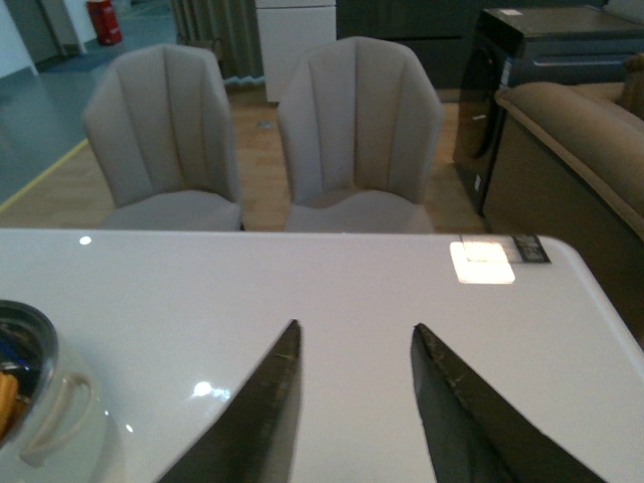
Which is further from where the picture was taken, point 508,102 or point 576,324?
point 508,102

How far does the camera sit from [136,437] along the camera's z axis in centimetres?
44.3

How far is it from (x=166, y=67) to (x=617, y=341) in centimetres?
123.8

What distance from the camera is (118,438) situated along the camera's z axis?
44.3 centimetres

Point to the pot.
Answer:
(25, 404)

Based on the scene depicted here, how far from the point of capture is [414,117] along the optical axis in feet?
3.659

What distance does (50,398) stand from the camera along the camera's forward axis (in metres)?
0.335

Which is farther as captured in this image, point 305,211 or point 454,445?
point 305,211

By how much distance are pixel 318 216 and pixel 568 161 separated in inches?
30.84

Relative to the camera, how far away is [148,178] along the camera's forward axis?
1323 mm

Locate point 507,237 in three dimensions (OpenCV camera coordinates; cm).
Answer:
(33.6, -1.5, 72.4)

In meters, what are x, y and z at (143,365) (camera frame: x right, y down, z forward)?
(-0.236, 0.157, 0.525)

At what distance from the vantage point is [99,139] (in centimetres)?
117.7

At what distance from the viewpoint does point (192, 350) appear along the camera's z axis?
54.6cm

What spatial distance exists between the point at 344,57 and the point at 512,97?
843mm

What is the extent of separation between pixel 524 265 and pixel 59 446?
66.5 cm

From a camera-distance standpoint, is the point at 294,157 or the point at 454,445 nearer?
the point at 454,445

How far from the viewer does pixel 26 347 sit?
0.416 meters
